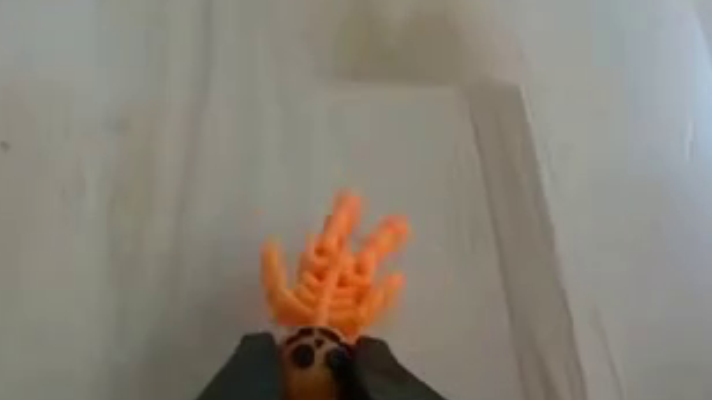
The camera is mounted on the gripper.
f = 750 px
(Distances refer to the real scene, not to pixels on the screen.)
the spot at 308,262 to the spot at 357,306 dist: 1 cm
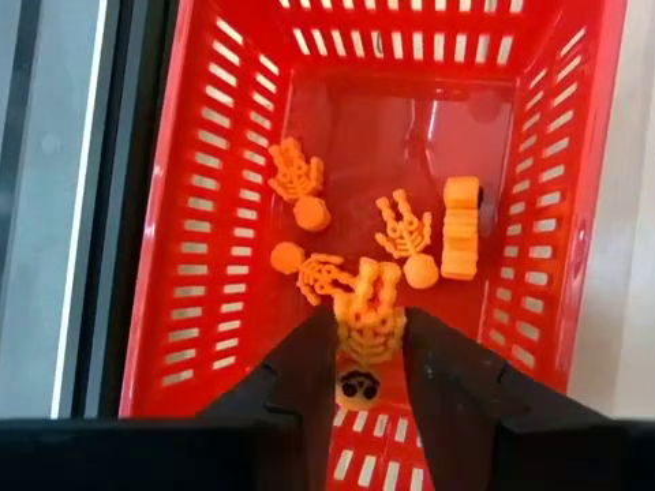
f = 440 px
the orange skeleton at 366,328 to the spot at 63,101 dist: 113 cm
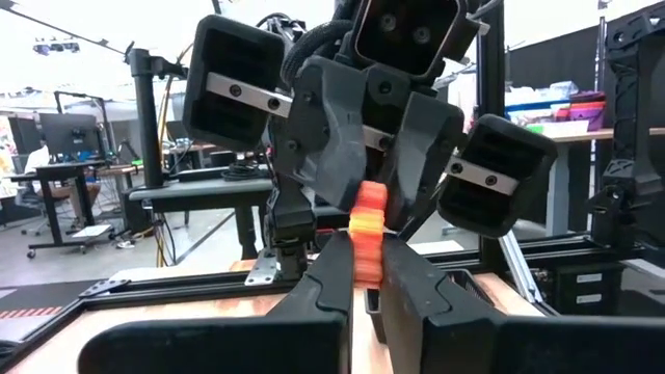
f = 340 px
the spot at 120,124 to the trinket at 366,224 dist: 562 cm
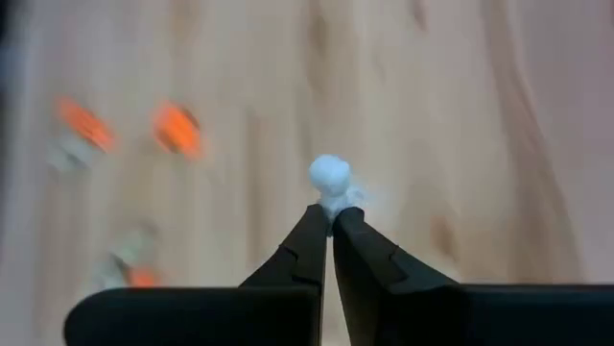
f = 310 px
the spot at 559,281 to the white trinket at 329,180 dist: 14 cm
